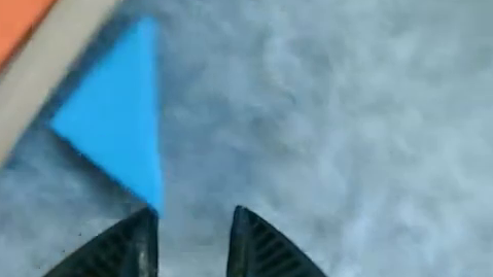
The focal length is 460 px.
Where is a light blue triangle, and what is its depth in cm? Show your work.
Position in the image: (108, 116)
Endpoints: (52, 118), (156, 114)
Apparent size = √((156 − 52)² + (118 − 114)²) = 104 px
Real size ≈ 2.4 cm
Distance = focal length × real size / apparent size = 460 × 2.4 / 104 = 10.6 cm
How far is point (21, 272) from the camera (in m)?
0.121
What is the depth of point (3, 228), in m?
0.118
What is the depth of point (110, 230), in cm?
10.9
